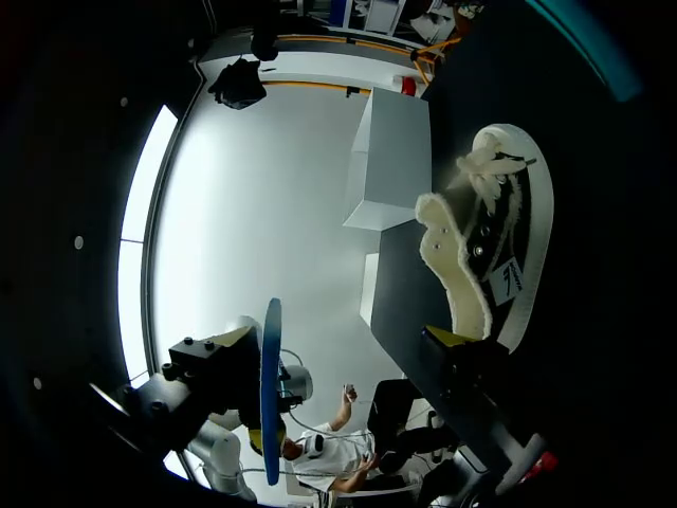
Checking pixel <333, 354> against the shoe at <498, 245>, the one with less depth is the shoe at <498, 245>.
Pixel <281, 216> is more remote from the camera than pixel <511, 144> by 145 cm.
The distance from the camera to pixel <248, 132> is 159 cm.
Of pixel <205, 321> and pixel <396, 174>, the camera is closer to pixel <396, 174>.
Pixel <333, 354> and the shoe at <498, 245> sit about 163 cm from each other.
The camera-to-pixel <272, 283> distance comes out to 156 cm.
